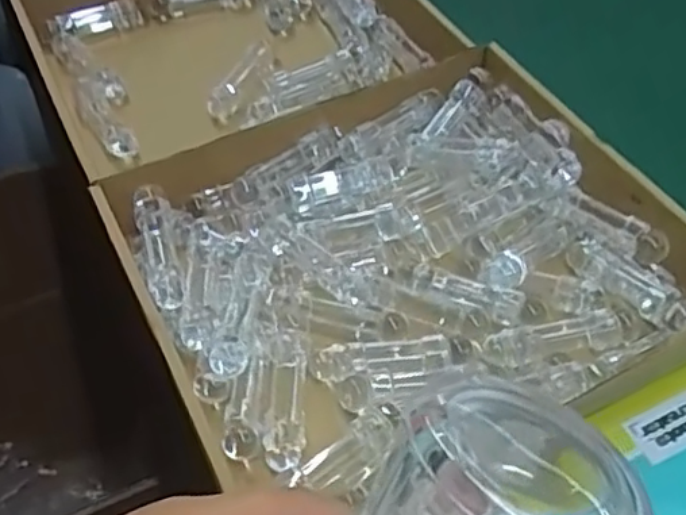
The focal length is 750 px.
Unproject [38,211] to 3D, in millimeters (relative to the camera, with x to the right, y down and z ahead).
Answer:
(-325, -49, 805)

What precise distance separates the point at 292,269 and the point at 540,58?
3.022ft

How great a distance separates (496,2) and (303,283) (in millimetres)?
913

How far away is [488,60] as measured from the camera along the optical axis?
56.4 centimetres

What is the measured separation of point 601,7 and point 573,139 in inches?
30.47

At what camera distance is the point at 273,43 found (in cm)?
65.5

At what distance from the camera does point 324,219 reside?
0.512 meters

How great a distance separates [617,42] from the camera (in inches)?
46.89

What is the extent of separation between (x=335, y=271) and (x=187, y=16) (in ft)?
1.123

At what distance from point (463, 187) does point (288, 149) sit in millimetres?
126

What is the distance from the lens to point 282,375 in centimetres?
45.4

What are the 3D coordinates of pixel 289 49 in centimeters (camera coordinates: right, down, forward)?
(-4.8, -18.6, 68.1)

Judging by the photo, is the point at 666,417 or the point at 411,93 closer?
the point at 666,417

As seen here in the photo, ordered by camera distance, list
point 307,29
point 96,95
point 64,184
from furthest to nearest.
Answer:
point 64,184, point 307,29, point 96,95

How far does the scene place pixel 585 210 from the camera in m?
0.498

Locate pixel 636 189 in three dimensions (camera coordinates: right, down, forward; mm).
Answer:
(188, -43, 485)

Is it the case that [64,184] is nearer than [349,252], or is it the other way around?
[349,252]

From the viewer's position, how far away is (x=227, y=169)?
0.519 meters

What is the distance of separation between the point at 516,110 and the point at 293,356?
9.63 inches

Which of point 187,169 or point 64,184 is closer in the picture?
point 187,169

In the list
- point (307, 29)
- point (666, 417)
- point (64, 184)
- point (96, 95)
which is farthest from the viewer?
point (64, 184)

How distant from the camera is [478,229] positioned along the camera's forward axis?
501 mm

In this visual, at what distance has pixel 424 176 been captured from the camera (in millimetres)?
526
